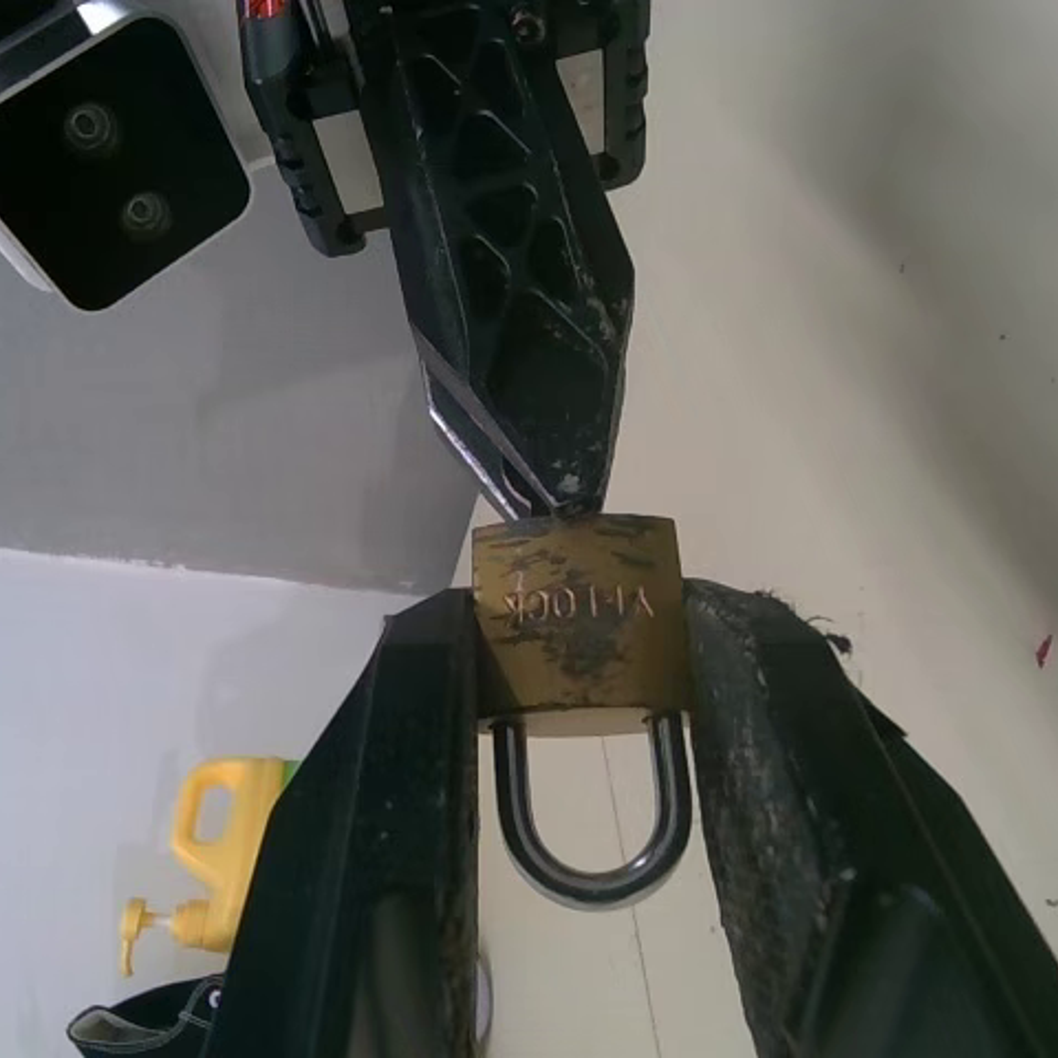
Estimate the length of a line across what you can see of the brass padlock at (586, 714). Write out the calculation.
Actual span ≈ 4.2 cm
Edge pixels: (578, 519), (594, 907)
Span in pixels = sqrt((594 - 578)^2 + (907 - 519)^2) = 388 px
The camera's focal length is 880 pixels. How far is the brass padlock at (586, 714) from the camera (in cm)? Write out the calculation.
Depth = focal length * actual span / span in pixels = 880 * 4.2 / 388 = 9.5 cm
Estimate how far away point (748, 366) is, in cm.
30.6
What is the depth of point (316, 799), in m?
0.068
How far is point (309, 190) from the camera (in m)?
0.138
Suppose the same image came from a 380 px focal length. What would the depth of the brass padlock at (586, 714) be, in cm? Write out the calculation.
Depth = focal length * actual span / span in pixels = 380 * 4.2 / 388 = 4.1 cm
